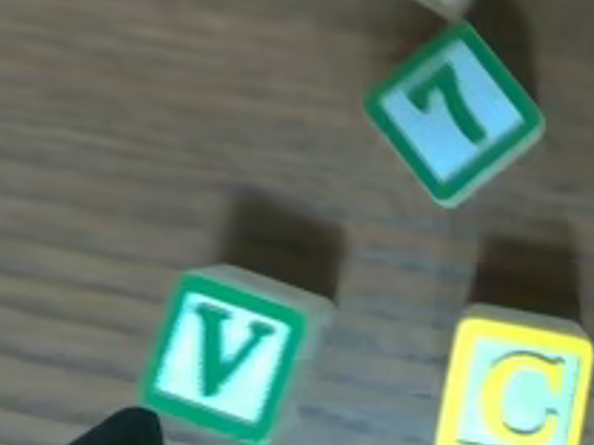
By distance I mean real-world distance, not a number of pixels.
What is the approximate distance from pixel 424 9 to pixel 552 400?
10.0 centimetres

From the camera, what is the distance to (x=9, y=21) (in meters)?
0.252

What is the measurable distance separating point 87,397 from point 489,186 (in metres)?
0.112

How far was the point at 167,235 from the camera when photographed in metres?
0.243

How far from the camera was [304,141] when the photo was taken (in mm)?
235

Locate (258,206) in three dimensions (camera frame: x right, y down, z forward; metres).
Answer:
(-0.008, -0.004, 0.238)

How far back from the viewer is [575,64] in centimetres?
22.0

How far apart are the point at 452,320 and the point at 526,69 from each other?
65 mm

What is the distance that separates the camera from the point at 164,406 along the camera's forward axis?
0.691 ft

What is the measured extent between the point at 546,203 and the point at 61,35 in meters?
0.130

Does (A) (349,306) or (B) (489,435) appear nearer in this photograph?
(B) (489,435)

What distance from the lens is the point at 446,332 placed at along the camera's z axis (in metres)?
0.227

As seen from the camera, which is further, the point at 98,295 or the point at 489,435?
the point at 98,295

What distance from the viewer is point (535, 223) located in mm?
223

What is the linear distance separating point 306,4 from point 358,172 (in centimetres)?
4.5

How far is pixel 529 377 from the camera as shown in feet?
0.634

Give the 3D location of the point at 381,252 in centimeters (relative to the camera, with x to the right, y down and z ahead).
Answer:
(2.1, 0.7, 23.1)

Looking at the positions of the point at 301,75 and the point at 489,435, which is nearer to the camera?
the point at 489,435

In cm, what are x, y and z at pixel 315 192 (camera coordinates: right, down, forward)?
(0.6, -0.8, 23.5)

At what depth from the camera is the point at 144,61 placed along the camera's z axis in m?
0.244

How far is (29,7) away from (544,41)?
0.131m
